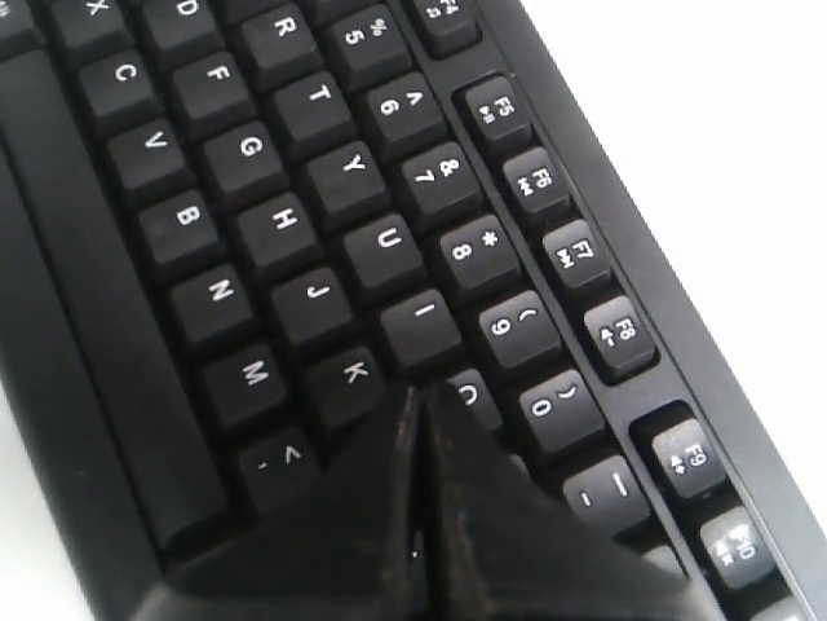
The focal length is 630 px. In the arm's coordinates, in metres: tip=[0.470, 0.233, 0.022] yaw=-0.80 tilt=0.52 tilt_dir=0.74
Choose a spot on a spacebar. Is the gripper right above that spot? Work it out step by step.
Spacebar: at (176, 481)
Where the gripper would land: (418, 458)
Offset right in the picture ~ -0.049 m
Offset up in the picture ~ -0.006 m
Picture right, in the arm's axes = (cos(yaw), sin(yaw)) = (cos(-0.80), sin(-0.80)) = (0.697, -0.717)
Picture up, in the arm's axes = (-sin(yaw), cos(yaw)) = (0.717, 0.697)
Move = offset right * picture right + offset up * picture up = -0.049 * (0.697, -0.717) + (-0.006) * (0.717, 0.697) = (-0.038, 0.031) m
Target = tip + move = (0.470, 0.233) + (-0.038, 0.031) = (0.432, 0.264) m
Length of the move = sqrt((-0.038)**2 + 0.031**2) = 0.049 m
Lined up (within 0.02 m)? 0.049 >= 0.02, so no
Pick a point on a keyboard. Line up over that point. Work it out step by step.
Keyboard: at (282, 207)
Where the gripper would land: (418, 458)
Offset right in the picture ~ -0.031 m
Offset up in the picture ~ 0.053 m
Picture right, in the arm's axes = (cos(yaw), sin(yaw)) = (cos(-0.80), sin(-0.80)) = (0.697, -0.717)
Picture up, in the arm's axes = (-sin(yaw), cos(yaw)) = (0.717, 0.697)
Move = offset right * picture right + offset up * picture up = -0.031 * (0.697, -0.717) + 0.053 * (0.717, 0.697) = (0.016, 0.059) m
Target = tip + move = (0.470, 0.233) + (0.016, 0.059) = (0.486, 0.292) m
Length of the move = sqrt(0.016**2 + 0.059**2) = 0.061 m
Lined up before moving (within 0.02 m)? 0.061 >= 0.02, so no
